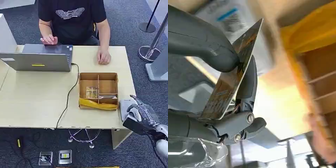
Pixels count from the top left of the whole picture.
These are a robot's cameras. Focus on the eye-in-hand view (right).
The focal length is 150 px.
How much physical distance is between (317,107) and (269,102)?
0.174m

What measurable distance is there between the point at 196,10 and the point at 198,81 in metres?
1.249

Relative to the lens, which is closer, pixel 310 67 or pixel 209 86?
pixel 310 67

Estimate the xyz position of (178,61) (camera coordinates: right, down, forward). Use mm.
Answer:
(-554, -174, 1089)

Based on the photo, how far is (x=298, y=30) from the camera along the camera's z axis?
0.603 ft

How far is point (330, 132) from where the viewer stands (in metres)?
0.248

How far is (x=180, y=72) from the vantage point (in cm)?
118.5

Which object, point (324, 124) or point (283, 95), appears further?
point (283, 95)

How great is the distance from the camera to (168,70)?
3.762 feet

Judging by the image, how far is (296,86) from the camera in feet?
1.070

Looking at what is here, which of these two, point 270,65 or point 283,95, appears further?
point 283,95

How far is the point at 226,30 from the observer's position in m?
0.170

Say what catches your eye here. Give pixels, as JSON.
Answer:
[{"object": "card", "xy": [235, 71]}]

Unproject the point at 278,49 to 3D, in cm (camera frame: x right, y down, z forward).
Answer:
(3.8, -5.1, 23.2)

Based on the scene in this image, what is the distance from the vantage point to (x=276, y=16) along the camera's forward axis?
185 mm

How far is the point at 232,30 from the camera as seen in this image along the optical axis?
17.2cm

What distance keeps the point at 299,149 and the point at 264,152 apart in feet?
2.832

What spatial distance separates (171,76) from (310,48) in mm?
1291
